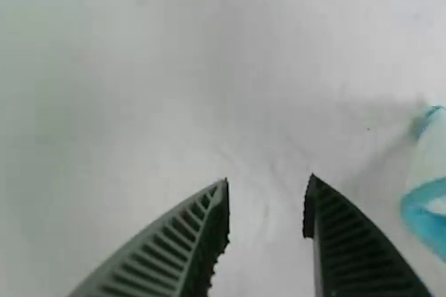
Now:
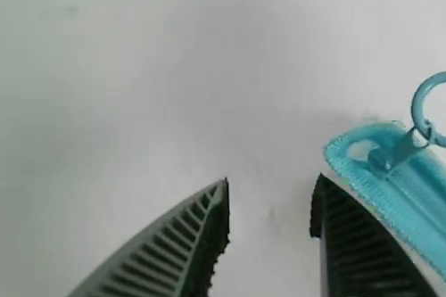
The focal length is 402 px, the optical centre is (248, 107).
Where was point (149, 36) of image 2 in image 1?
[182, 4]
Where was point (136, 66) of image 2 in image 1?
[169, 37]
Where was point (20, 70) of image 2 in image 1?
[48, 39]
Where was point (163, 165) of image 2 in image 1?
[198, 142]
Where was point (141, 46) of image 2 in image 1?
[173, 16]
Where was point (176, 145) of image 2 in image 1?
[211, 122]
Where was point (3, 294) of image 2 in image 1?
[37, 267]
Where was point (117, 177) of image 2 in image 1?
[150, 153]
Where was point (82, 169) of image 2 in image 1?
[114, 144]
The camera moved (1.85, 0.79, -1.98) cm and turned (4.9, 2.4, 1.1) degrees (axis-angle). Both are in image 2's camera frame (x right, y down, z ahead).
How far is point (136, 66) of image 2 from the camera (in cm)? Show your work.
Match in image 1: (169, 37)
Lens distortion: small
With the camera's turn undone = (169, 37) rotated by (-4.9, -2.4, -1.1) degrees = (151, 73)
Shift in x = 151 - 136 = 15 px
Pixels from centre = 151 - 248 = -97 px
Depth = (focal length · move right - pixels from centre · move ahead) / shift = (402 · 1.85 - (-97) · (-1.98)) / 15 = (743.7 - 192.06) / 15 = 551.64 / 15 = 36.8 cm
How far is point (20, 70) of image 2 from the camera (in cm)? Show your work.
Match in image 1: (48, 39)
Lens distortion: small
With the camera's turn undone = (48, 39) rotated by (-4.9, -2.4, -1.1) degrees = (28, 77)
Shift in x = 28 - 20 = 8 px, too small to triangulate
Depth ≈ 38.6 cm
